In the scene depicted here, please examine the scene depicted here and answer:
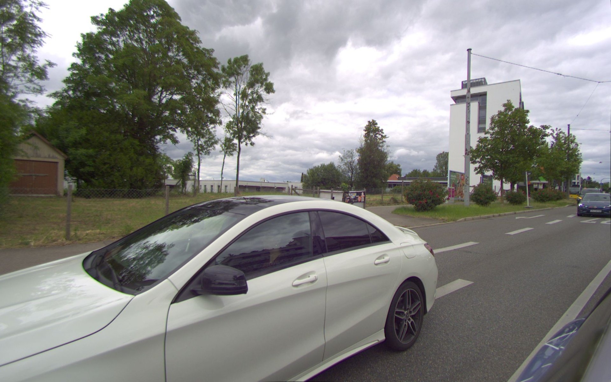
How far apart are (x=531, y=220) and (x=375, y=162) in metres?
43.7

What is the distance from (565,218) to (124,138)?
2826 cm

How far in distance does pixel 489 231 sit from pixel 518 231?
3.30 feet

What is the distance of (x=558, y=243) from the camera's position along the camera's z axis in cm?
894

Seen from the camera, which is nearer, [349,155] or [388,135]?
[349,155]

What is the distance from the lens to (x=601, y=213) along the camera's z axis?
67.1 feet

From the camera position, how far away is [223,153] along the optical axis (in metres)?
40.9

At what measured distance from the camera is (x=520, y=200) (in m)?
28.4

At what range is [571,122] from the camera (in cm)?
4658

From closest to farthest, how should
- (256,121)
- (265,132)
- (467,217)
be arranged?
(467,217) → (256,121) → (265,132)

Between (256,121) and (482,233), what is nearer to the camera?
(482,233)

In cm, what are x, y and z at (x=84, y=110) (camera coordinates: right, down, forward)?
(-1461, -497, 2129)

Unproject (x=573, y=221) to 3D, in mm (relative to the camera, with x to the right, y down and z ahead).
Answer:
(13559, 1615, 15750)

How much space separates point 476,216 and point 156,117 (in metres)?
22.8

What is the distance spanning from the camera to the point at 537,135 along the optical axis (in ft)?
81.3

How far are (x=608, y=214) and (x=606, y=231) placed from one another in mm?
11806

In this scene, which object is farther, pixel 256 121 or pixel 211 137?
pixel 211 137

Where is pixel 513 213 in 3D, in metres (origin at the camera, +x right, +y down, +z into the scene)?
(13.55, 1.59, 20.18)

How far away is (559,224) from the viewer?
14159 mm

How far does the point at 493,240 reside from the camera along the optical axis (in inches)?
368

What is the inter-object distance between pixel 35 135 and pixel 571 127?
62403 millimetres

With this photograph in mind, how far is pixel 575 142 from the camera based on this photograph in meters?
43.1

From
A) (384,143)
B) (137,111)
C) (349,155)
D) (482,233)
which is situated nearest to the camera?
(482,233)
